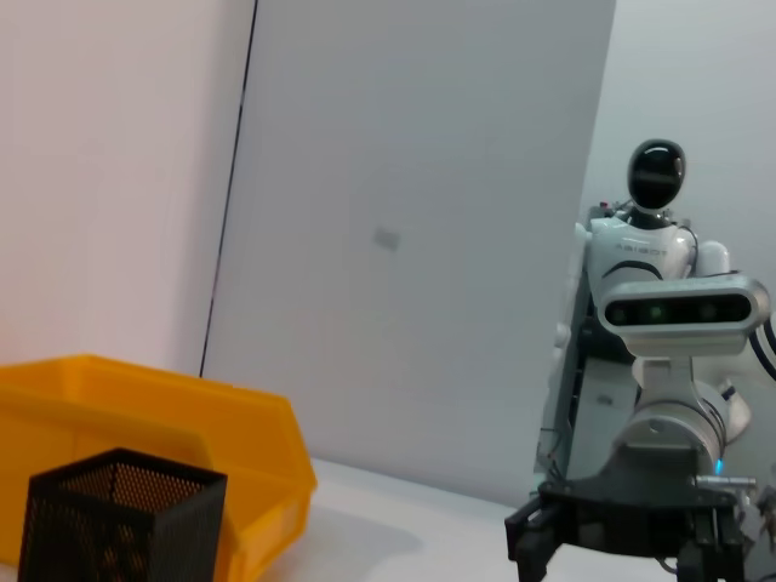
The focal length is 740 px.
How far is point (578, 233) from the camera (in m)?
2.38
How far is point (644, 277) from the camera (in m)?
2.29
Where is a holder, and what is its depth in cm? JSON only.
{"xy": [121, 517], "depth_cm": 34.6}
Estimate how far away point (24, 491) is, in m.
0.48
